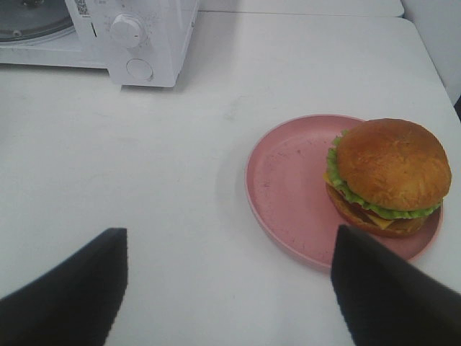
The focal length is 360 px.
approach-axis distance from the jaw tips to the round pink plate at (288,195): 26.0 centimeters
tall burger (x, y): (386,176)
